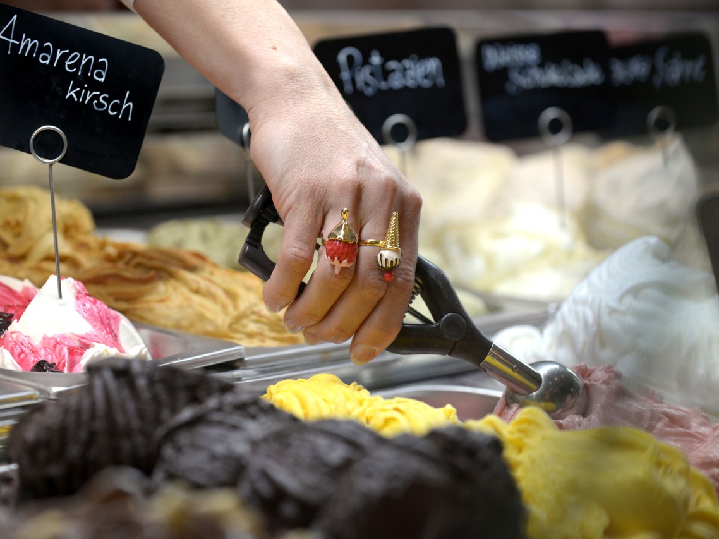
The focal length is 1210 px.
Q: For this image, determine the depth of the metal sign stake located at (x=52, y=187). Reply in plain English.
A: 666 mm, roughly.
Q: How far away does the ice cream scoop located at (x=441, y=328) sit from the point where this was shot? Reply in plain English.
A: Depth: 600 mm.
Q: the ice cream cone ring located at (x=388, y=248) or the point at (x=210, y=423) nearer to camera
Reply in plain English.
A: The point at (x=210, y=423) is nearer.
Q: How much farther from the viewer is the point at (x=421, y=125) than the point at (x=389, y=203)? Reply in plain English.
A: Around 327 mm deeper.
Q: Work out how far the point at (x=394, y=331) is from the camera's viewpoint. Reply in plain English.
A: Roughly 598 mm.
